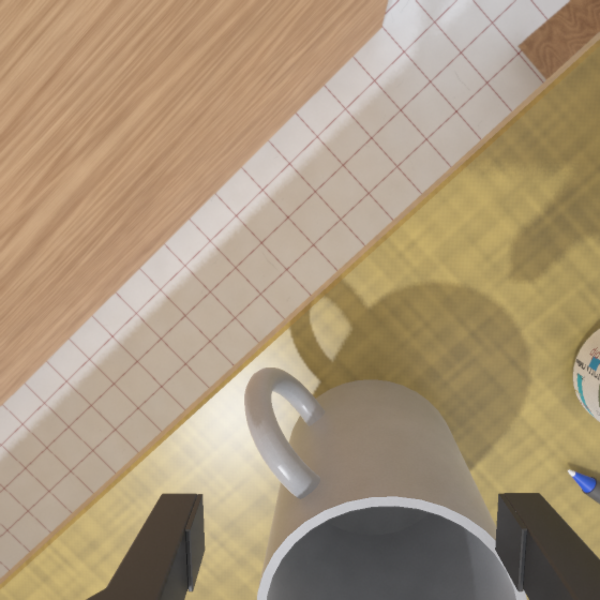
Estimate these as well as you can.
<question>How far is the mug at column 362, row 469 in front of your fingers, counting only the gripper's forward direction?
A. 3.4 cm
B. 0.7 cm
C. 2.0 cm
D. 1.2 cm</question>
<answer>A</answer>
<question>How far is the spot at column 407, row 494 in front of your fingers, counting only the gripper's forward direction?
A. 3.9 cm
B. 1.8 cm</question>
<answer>B</answer>
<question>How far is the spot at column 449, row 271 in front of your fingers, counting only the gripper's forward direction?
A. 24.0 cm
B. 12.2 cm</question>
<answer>B</answer>
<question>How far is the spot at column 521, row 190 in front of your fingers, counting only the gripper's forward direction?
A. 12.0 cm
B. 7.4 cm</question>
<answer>A</answer>
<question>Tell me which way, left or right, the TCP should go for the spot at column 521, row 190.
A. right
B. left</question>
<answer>A</answer>
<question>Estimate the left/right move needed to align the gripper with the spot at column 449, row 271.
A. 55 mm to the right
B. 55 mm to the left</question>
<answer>A</answer>
